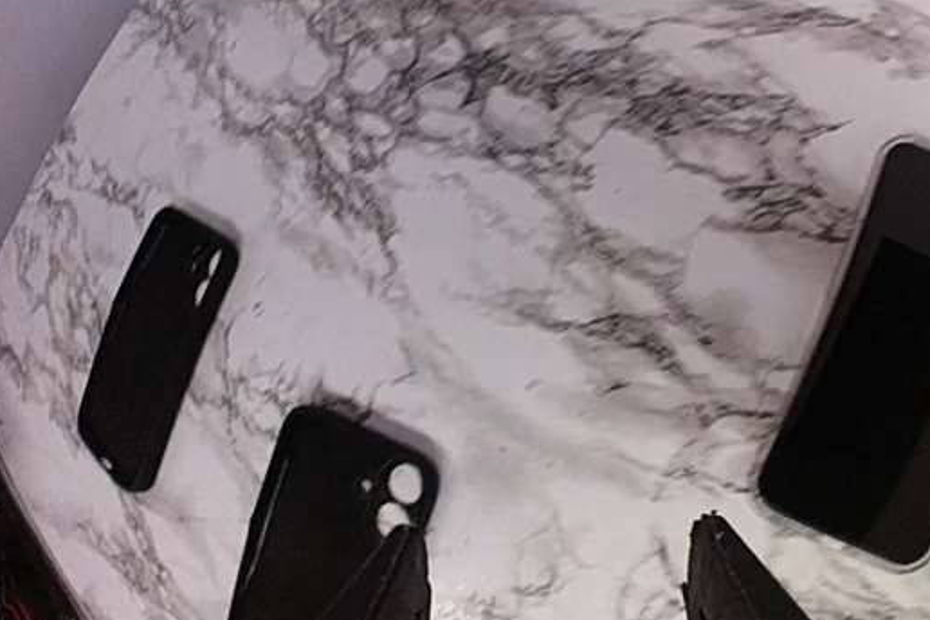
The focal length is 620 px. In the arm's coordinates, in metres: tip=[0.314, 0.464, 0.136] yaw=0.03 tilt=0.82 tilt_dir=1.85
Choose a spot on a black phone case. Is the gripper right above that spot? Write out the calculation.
Black phone case: at (318, 581)
Where the gripper would land: (649, 493)
Error right in the picture ≈ -0.137 m
Error up in the picture ≈ -0.044 m
Picture right, in the arm's axes = (cos(yaw), sin(yaw)) = (cos(0.03), sin(0.03)) = (1.000, 0.030)
Picture up, in the arm's axes = (-sin(yaw), cos(yaw)) = (-0.030, 1.000)
Move = error right × picture right + error up × picture up = -0.137 × (1.000, 0.030) + (-0.044) × (-0.030, 1.000) = (-0.136, -0.048) m
Goal = tip + move = (0.314, 0.464) + (-0.136, -0.048) = (0.178, 0.416) m
Length of the move = √((-0.136)² + (-0.048)²) = 0.144 m
Lined up (within 0.02 m)? 0.144 ≥ 0.02, so no
